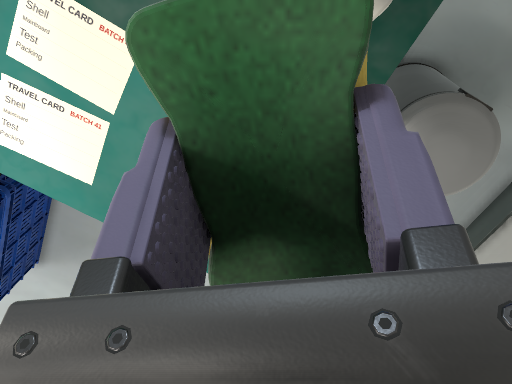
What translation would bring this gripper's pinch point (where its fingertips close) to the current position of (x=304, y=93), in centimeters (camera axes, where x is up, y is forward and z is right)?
(1.2, -2.6, 0.6)

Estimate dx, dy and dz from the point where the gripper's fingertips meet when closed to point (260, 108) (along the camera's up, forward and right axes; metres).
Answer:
(0.009, -0.021, -0.005)

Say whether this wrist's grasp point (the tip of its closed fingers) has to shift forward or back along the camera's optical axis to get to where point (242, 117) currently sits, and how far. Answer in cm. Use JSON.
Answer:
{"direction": "back", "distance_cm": 2.0}

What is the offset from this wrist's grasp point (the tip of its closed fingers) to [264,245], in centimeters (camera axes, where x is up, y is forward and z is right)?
(-3.1, 0.1, -0.3)

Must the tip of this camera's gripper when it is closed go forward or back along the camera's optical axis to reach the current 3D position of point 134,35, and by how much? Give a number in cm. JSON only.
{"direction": "back", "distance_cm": 2.9}

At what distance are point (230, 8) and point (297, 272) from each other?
8.4 centimetres

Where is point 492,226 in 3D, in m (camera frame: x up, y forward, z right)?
(-0.109, 1.279, 0.747)

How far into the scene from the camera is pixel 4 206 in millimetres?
1191

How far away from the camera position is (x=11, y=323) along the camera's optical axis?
0.075 metres

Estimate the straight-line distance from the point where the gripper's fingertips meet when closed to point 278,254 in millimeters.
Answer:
35

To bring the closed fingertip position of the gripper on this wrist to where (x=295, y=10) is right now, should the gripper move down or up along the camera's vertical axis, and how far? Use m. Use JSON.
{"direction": "up", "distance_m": 0.029}

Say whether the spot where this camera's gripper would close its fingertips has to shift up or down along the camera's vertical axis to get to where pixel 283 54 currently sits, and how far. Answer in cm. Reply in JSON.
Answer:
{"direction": "up", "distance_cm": 2.1}

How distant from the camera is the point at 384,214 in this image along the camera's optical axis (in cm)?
8.2

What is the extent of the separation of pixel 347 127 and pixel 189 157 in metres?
0.044

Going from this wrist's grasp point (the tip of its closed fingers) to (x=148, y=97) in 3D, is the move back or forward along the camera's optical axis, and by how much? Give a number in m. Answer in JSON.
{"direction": "forward", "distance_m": 0.384}

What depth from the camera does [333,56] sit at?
0.324ft

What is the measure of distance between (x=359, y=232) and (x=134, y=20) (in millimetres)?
85

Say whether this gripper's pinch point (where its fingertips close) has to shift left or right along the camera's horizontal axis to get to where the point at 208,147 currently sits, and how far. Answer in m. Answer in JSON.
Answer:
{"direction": "left", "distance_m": 0.020}

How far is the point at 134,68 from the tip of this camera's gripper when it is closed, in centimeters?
42.4

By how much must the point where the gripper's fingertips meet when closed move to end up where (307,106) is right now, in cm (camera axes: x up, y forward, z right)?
(0.9, -2.4, 0.7)
